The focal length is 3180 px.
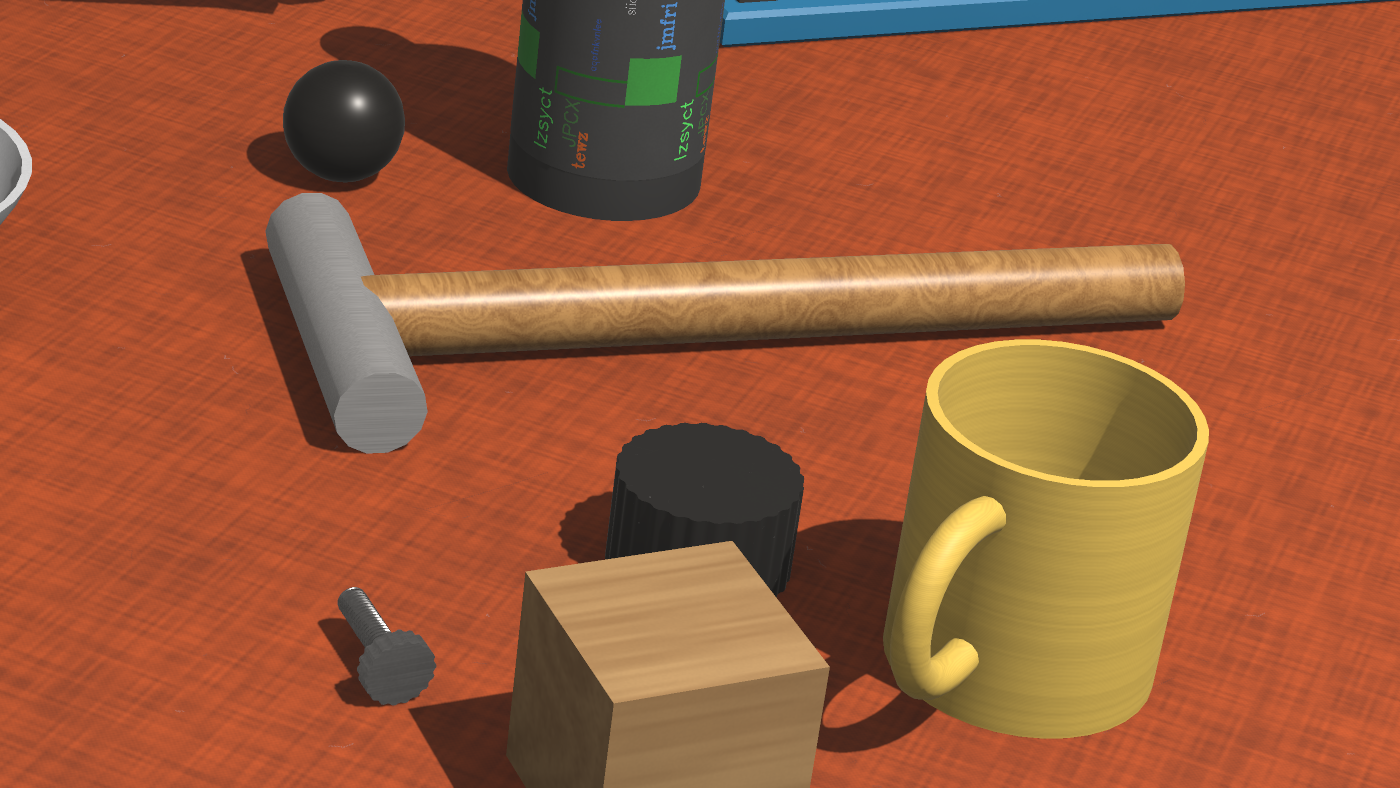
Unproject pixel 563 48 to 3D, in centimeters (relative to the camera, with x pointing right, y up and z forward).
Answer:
(-4.4, 11.1, 102.1)

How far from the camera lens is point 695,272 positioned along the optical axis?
968 millimetres

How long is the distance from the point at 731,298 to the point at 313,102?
0.16m

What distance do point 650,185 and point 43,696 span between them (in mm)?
327

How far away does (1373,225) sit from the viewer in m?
1.11

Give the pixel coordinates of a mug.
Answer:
(1039, 542)

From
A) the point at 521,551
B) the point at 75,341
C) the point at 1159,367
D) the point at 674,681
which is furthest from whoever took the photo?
the point at 1159,367

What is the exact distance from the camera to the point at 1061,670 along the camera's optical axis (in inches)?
31.98

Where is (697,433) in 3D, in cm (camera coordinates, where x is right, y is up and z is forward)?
(-0.1, -1.1, 87.8)

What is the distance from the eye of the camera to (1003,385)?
33.39 inches

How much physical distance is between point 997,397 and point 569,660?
0.541 ft

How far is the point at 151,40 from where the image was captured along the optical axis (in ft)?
3.69

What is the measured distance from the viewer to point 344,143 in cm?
102.4

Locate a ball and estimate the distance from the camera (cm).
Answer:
(343,121), 102.2 cm

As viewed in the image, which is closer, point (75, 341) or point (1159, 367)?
point (75, 341)

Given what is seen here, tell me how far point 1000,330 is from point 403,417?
21.3cm

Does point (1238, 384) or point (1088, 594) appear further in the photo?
point (1238, 384)

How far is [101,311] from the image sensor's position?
95.7cm

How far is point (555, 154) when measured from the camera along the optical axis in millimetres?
1039
